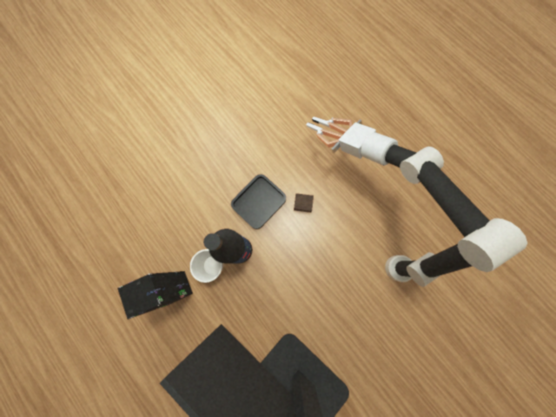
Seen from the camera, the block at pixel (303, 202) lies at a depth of 769mm.
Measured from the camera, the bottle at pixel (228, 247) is 543mm away.
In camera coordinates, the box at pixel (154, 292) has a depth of 557mm.
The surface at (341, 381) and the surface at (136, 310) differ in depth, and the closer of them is the surface at (136, 310).
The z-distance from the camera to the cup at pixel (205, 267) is 764mm.
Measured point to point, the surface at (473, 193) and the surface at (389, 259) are 324mm apart.
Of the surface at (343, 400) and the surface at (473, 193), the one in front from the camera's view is the surface at (343, 400).
